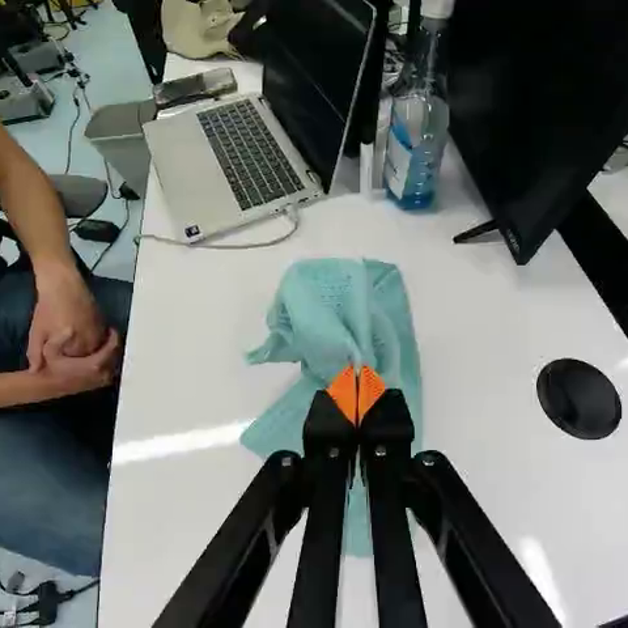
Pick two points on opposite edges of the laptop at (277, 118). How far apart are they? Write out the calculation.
Real size ≈ 35.5 cm
Edge pixels: (172, 220), (373, 26)
Apparent size = √((373 − 172)² + (220 − 26)²) = 279 px
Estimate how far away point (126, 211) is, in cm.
155.1
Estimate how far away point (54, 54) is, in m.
2.107
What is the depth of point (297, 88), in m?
0.485
